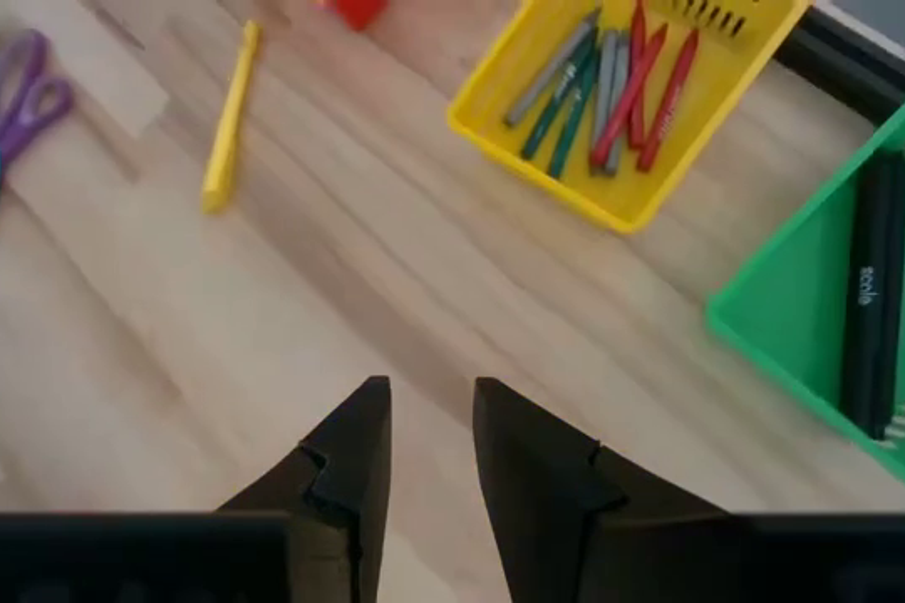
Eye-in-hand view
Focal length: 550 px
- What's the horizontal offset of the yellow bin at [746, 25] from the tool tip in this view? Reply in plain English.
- Something like 182 millimeters to the right.
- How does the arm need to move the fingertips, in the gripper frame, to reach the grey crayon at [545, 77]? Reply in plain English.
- Shift 84 millimeters to the right, 68 millimeters up and 252 millimeters forward.
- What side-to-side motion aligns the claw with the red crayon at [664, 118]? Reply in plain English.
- That's 145 millimeters to the right.
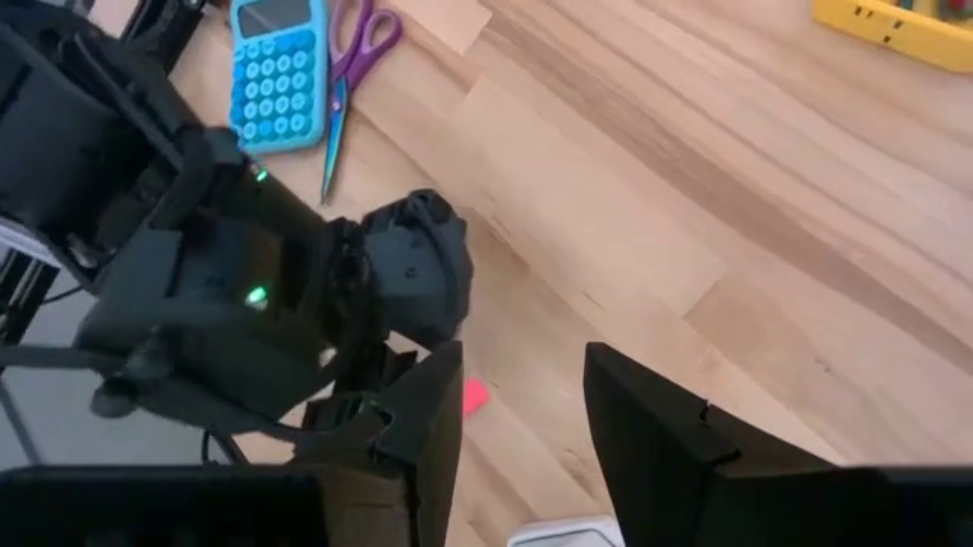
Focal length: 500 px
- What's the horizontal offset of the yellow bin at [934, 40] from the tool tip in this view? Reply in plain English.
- Something like 228 millimeters to the right.
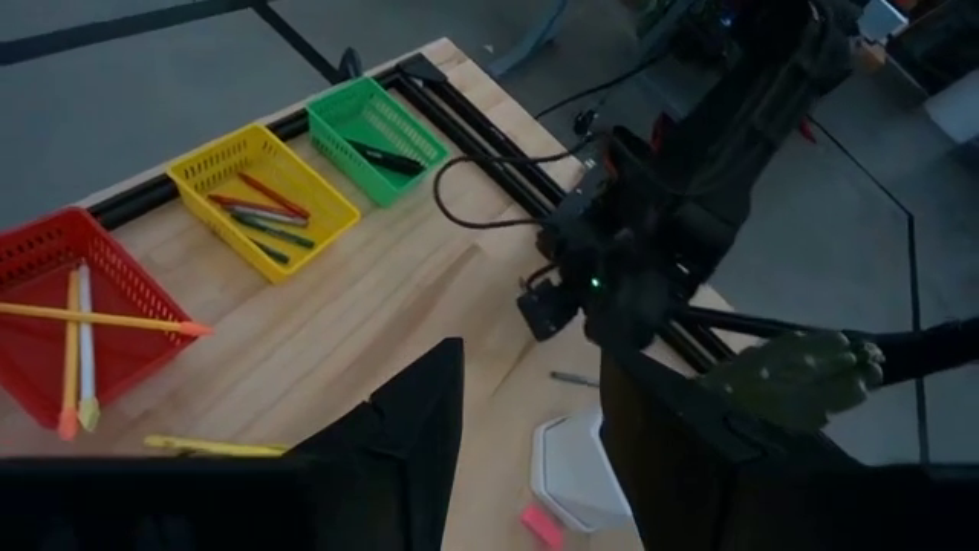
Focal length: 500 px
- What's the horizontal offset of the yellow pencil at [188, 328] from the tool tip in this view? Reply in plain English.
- Something like 254 millimeters to the left.
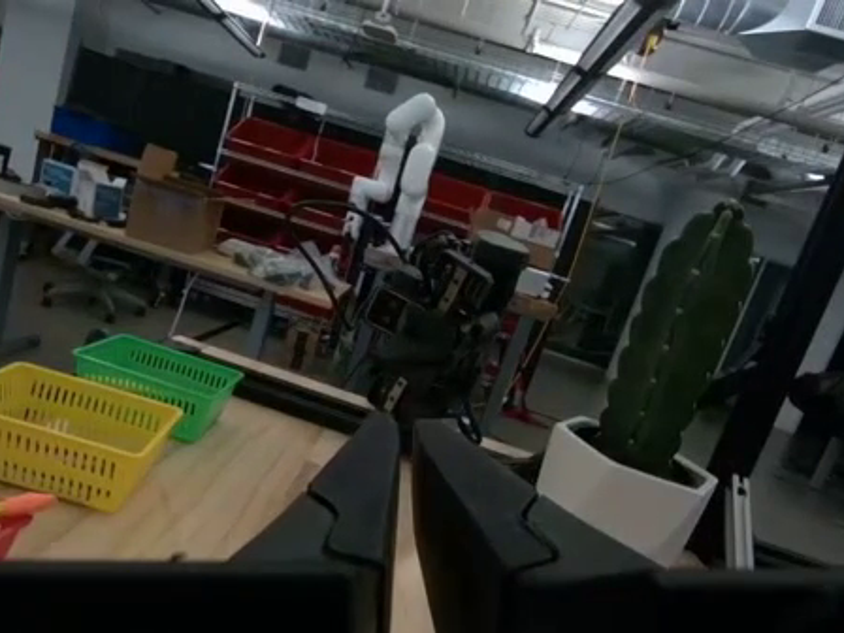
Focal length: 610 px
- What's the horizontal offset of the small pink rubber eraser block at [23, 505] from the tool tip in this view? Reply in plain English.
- Something like 189 millimeters to the left.
